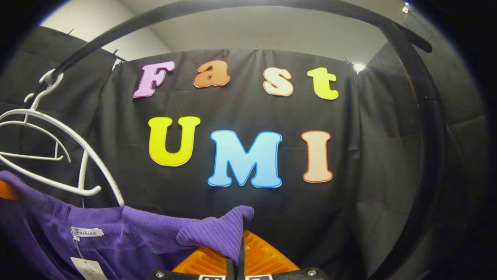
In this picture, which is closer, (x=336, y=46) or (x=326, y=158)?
(x=326, y=158)

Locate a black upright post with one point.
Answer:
(424, 169)

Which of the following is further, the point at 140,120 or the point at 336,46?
the point at 336,46

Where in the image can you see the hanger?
(71, 140)

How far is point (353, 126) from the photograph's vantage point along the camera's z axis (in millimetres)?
825

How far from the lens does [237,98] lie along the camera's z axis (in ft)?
3.033

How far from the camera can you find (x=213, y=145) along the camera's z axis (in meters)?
0.864

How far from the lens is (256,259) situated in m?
0.080

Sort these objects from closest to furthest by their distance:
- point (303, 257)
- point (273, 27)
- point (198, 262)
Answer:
point (198, 262), point (303, 257), point (273, 27)

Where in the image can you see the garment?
(107,233)

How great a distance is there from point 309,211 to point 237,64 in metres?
1.046

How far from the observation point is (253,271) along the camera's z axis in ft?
0.221

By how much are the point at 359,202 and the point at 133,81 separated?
154.5 centimetres

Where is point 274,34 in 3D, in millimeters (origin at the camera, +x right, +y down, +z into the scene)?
(446, -1902, 2166)

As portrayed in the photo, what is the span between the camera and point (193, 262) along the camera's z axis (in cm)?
7.4

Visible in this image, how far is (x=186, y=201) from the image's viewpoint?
81.1 cm

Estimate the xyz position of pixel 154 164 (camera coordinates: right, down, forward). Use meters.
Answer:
(-0.529, 0.150, 0.832)

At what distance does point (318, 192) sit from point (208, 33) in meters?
2.997

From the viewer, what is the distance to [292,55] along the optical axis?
0.994 metres

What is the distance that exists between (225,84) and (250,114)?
261 mm
